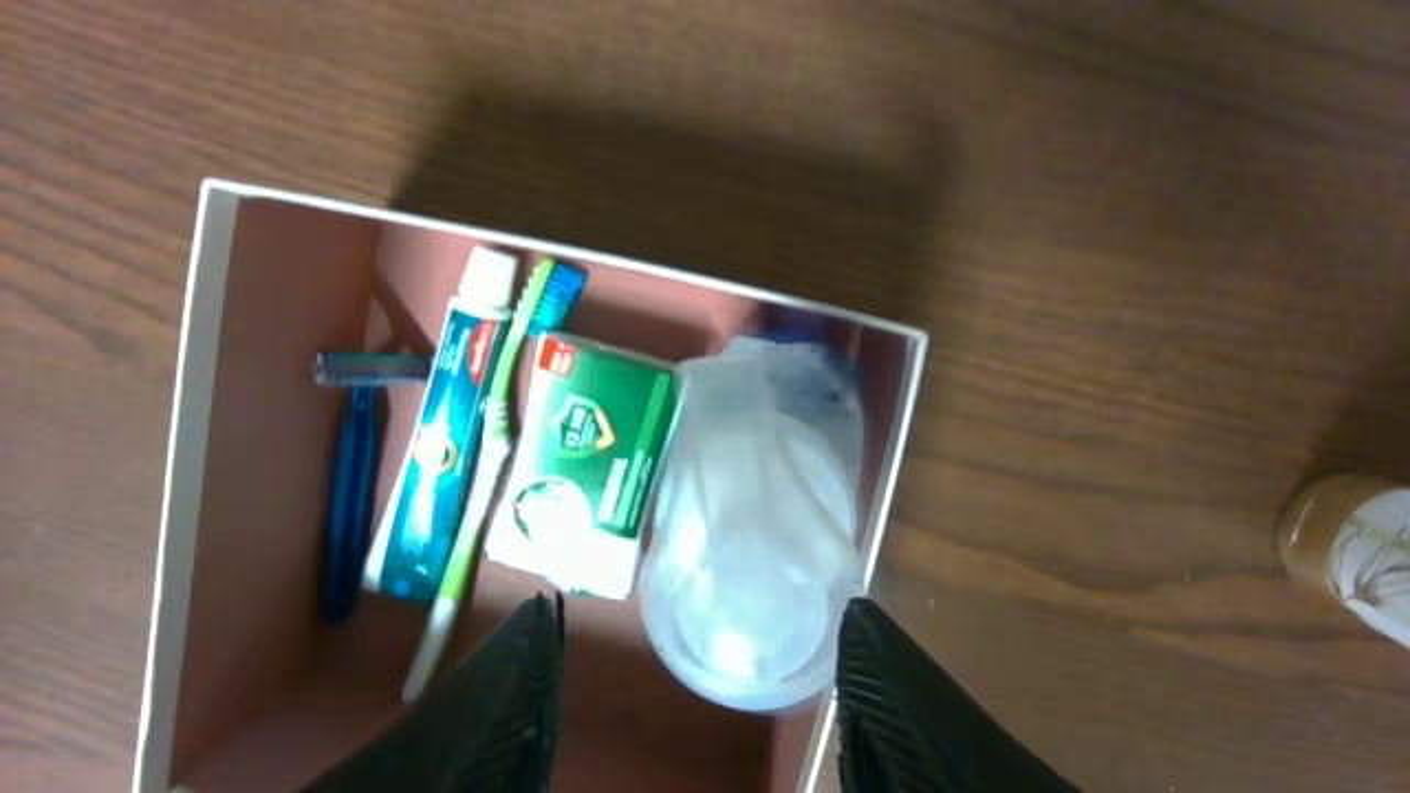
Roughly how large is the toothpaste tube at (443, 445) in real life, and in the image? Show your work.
True size ≈ 14.1 cm
Opposite edges: (395, 595), (506, 256)
Size in the image = √((506 - 395)² + (595 - 256)²) = 357 px
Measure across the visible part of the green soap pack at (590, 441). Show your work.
True size ≈ 8.7 cm
Opposite edges: (554, 581), (615, 349)
Size in the image = √((615 - 554)² + (581 - 349)²) = 240 px
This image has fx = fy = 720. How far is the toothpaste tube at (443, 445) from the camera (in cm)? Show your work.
Depth = focal length · true size / size in the image = 720 · 14.1 / 357 = 28.4 cm
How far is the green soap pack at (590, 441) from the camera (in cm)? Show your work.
Depth = focal length · true size / size in the image = 720 · 8.7 / 240 = 26.1 cm
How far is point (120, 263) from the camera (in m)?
0.284
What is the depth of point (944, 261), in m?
0.261
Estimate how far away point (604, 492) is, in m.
0.249
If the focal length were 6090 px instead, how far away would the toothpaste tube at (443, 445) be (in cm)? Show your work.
Depth = focal length · true size / size in the image = 6090 · 14.1 / 357 = 240.5 cm
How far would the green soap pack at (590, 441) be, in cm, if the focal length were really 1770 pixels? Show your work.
Depth = focal length · true size / size in the image = 1770 · 8.7 / 240 = 64.2 cm
